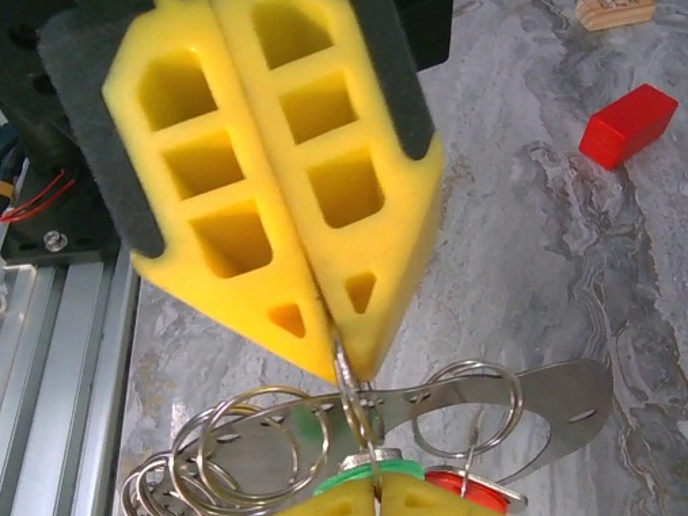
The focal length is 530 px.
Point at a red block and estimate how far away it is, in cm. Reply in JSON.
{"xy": [634, 120], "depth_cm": 35.3}
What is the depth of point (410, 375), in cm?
28.7
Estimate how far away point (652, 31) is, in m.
0.461
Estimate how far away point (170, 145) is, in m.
0.077
